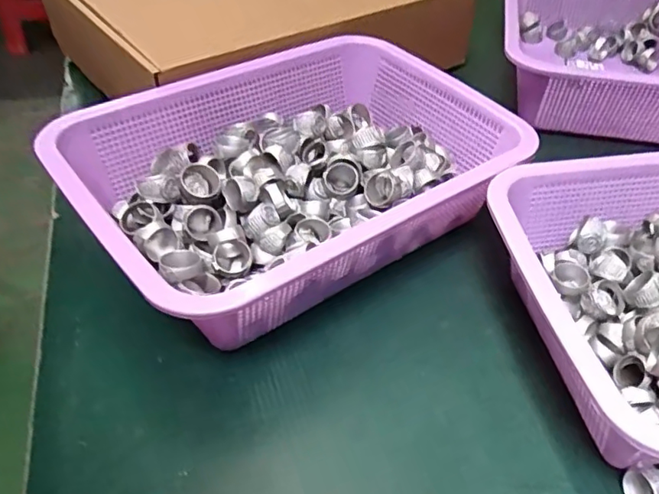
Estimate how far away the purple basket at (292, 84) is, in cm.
42.5
